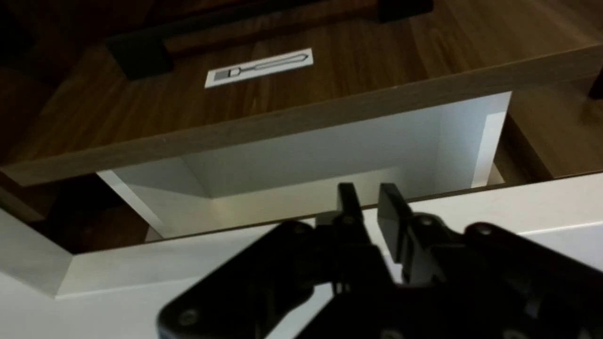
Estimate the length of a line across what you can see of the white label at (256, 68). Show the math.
Actual size ≈ 7.3 cm
Opposite edges: (205, 80), (312, 56)
Apparent size = √((312 - 205)² + (80 - 56)²) = 110 px
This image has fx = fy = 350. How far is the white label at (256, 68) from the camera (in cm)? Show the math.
Depth = focal length × actual size / apparent size = 350 × 7.3 / 110 = 23.2 cm
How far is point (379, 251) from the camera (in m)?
0.101
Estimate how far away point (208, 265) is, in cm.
26.1
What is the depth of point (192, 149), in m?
0.210
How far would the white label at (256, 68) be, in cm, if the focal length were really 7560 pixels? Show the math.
Depth = focal length × actual size / apparent size = 7560 × 7.3 / 110 = 501.7 cm
